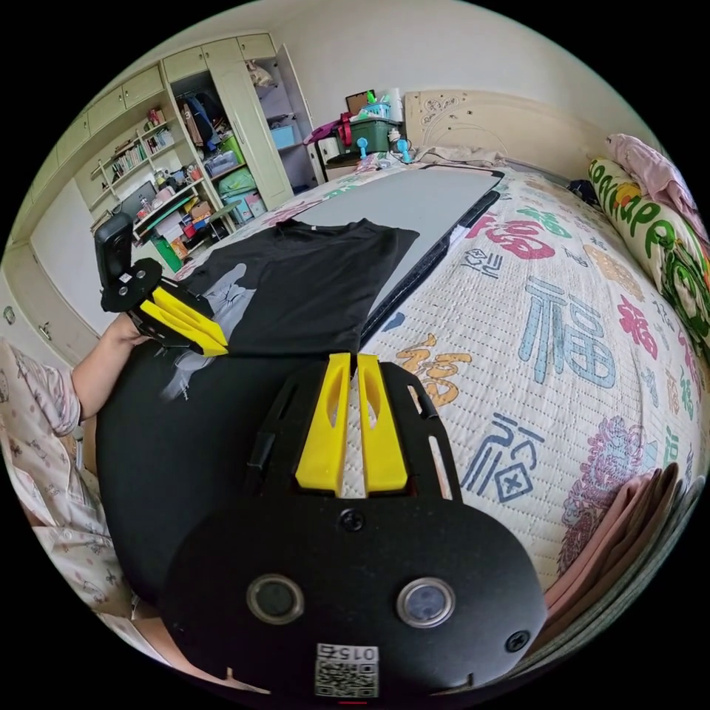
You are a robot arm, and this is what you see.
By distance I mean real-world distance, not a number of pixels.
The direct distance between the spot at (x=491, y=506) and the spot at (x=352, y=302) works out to 255mm.
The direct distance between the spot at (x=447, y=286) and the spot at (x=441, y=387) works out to 150mm.
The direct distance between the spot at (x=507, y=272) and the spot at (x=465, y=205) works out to 283mm.
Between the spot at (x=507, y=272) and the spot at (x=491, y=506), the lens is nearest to the spot at (x=491, y=506).
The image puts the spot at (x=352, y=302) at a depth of 250mm.
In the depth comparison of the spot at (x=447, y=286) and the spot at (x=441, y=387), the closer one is the spot at (x=441, y=387).
